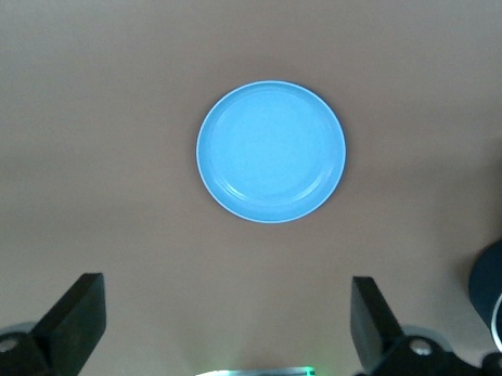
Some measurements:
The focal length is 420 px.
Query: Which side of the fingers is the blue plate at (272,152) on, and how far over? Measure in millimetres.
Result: right 32 mm
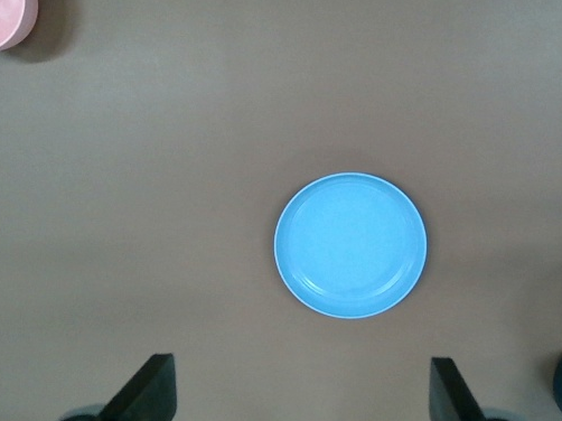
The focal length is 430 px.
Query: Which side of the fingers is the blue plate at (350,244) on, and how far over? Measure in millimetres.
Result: right 36 mm
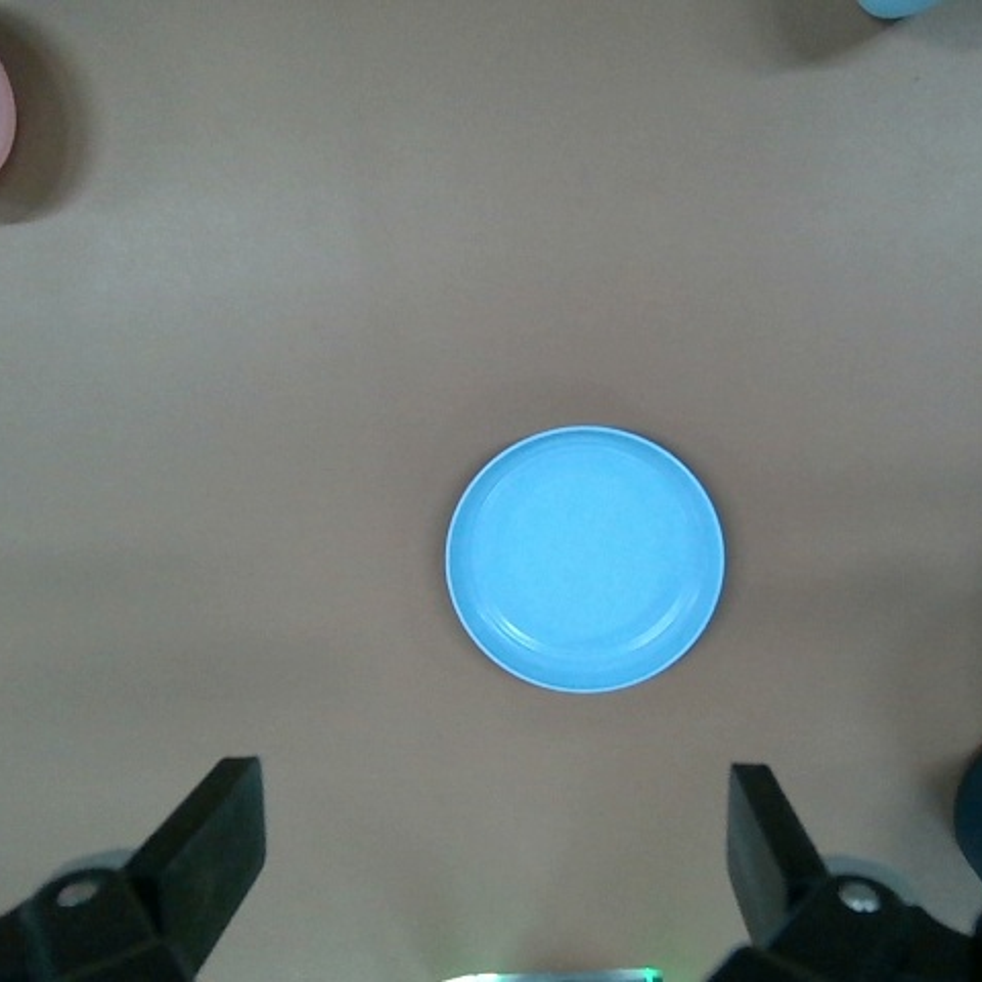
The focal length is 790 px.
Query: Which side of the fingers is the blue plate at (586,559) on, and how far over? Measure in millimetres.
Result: right 37 mm
